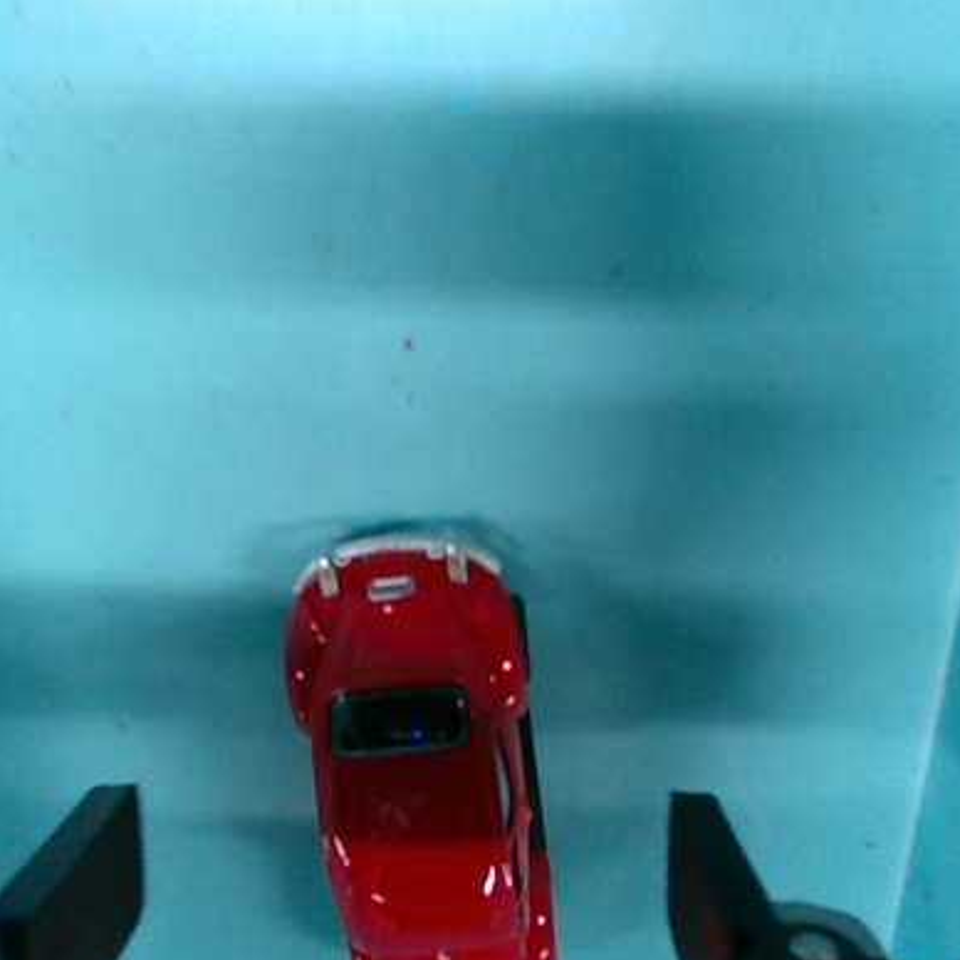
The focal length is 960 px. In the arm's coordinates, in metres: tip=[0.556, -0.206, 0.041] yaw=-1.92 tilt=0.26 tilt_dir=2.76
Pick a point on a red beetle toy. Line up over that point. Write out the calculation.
Red beetle toy: pixel (414, 790)
Going straight down, the gripper lands at: (413, 816)
Error right in the image ~ 0.001 m
Error up in the image ~ 0.004 m
Image right, in the arm's axes = (cos(yaw), sin(yaw)) = (cos(-1.92), sin(-1.92)) = (-0.342, -0.940)
Image up, in the arm's axes = (-sin(yaw), cos(yaw)) = (0.940, -0.342)
Move = error right * image right + error up * image up = 0.001 * (-0.342, -0.940) + 0.004 * (0.940, -0.342) = (0.003, -0.002) m
Target = tip + move = (0.556, -0.206) + (0.003, -0.002) = (0.559, -0.208) m
Distance to move = sqrt(0.003**2 + (-0.002)**2) = 0.004 m
Lined up before moving (within 0.02 m)? 0.004 < 0.02, so yes
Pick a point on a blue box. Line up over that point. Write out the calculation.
Blue box: pixel (421, 248)
Going straight down, the gripper lands at: (413, 816)
Error right in the image ~ 0.002 m
Error up in the image ~ 0.090 m
Image right, in the arm's axes = (cos(yaw), sin(yaw)) = (cos(-1.92), sin(-1.92)) = (-0.342, -0.940)
Image up, in the arm's axes = (-sin(yaw), cos(yaw)) = (0.940, -0.342)
Move = error right * image right + error up * image up = 0.002 * (-0.342, -0.940) + 0.090 * (0.940, -0.342) = (0.084, -0.033) m
Target = tip + move = (0.556, -0.206) + (0.084, -0.033) = (0.640, -0.239) m
Distance to move = sqrt(0.084**2 + (-0.033)**2) = 0.090 m
Lined up before moving (within 0.02 m)? 0.090 >= 0.02, so no
